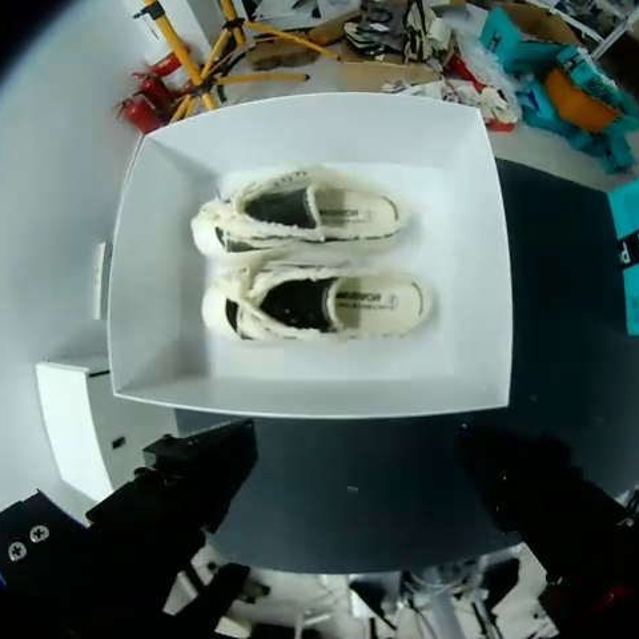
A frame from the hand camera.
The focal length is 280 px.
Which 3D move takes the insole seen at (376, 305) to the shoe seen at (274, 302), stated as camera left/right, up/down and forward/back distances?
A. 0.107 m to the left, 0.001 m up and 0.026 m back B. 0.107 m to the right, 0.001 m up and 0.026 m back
A
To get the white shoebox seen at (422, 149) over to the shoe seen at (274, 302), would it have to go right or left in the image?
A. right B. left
B
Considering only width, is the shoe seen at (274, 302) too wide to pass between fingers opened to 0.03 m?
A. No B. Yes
B
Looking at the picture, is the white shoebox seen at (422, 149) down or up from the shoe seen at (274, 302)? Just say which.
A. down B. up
B
